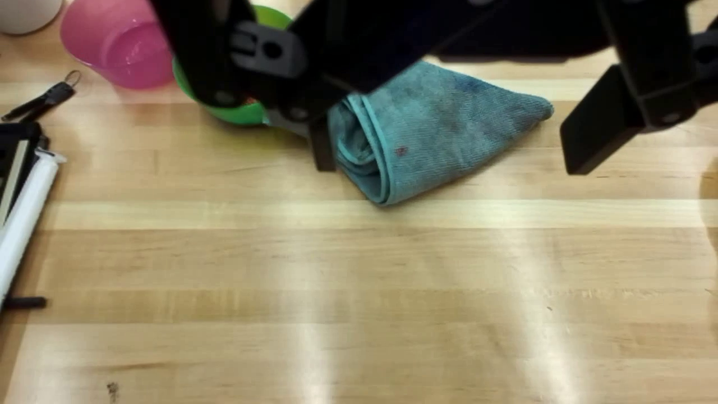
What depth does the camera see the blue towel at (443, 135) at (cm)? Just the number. 31.0
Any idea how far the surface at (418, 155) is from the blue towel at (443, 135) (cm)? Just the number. 2.8
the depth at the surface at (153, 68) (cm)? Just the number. 35.9
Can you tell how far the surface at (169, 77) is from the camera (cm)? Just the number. 37.1
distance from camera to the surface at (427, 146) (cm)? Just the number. 30.4
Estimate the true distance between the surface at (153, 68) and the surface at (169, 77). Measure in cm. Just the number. 1.5
